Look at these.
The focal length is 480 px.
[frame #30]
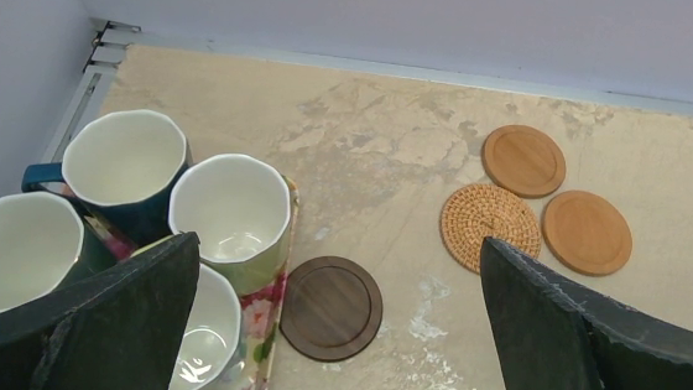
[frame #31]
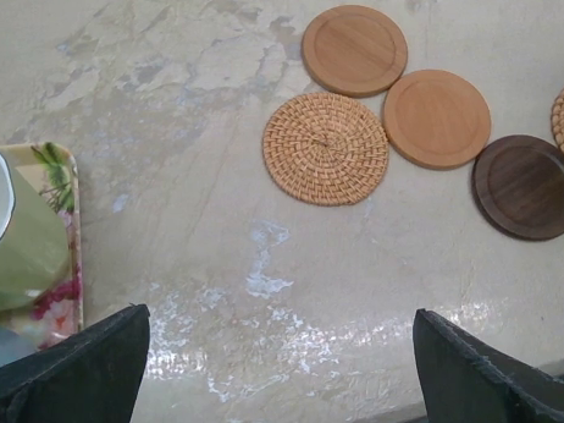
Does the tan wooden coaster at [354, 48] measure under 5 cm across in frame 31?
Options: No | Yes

No

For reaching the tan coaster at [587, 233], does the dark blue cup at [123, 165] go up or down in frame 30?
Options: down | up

down

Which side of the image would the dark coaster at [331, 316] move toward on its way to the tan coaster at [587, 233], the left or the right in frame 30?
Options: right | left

right

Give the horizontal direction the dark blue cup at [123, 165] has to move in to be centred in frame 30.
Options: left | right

right

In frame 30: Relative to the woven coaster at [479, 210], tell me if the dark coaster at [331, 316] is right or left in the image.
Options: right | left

left

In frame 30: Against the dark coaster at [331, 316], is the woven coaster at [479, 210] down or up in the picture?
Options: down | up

up

